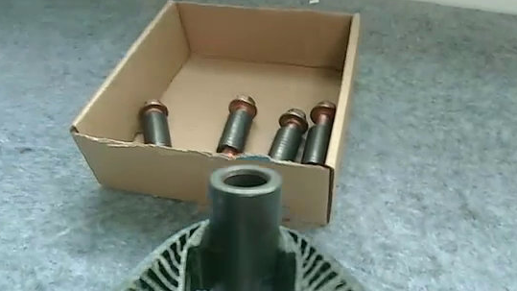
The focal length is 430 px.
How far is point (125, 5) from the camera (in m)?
0.457
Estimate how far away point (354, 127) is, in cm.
31.1
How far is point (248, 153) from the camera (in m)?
0.296
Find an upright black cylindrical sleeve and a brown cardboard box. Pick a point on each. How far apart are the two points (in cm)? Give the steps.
Upright black cylindrical sleeve: at (245, 221), depth ≈ 10.2 cm
Brown cardboard box: at (191, 173), depth ≈ 24.6 cm
Gap in the image plane ≈ 3.9 cm
Depth gap = 24.6 - 10.2 = 14.4 cm
Distance = √(gap in the image plane² + depth gap²) = √(3.9² + 14.4²) = 14.9 cm
